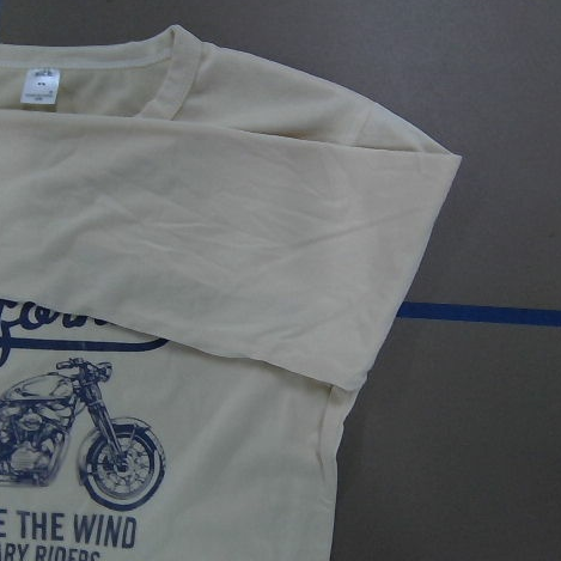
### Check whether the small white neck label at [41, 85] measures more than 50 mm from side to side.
No.

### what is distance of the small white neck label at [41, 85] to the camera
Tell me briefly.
Estimated at 346 mm.

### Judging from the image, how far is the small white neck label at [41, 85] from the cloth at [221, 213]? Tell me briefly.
Best guess: 139 mm.

